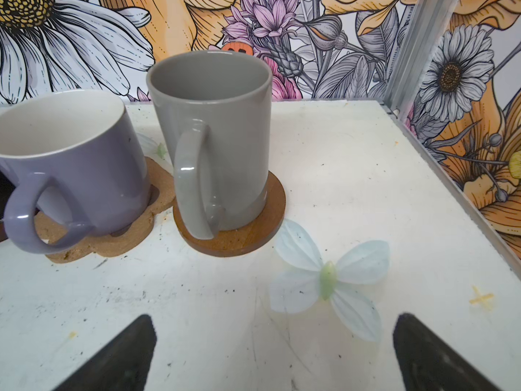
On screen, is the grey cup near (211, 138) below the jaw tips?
No.
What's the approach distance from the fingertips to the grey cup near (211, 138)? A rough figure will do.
The grey cup near (211, 138) is 3 inches ahead.
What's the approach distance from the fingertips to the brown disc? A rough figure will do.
The brown disc is 5 inches ahead.
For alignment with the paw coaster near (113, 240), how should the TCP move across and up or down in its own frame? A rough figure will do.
Move the gripper 5 inches left and 2 inches down.
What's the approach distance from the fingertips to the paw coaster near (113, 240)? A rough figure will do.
The paw coaster is 4 inches ahead.
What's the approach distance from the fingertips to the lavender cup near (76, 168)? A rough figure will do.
The lavender cup near (76, 168) is 4 inches ahead.
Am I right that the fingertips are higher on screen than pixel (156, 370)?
Yes.
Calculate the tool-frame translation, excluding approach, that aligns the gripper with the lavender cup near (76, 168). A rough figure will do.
Go 5 inches left and 1 inch up.
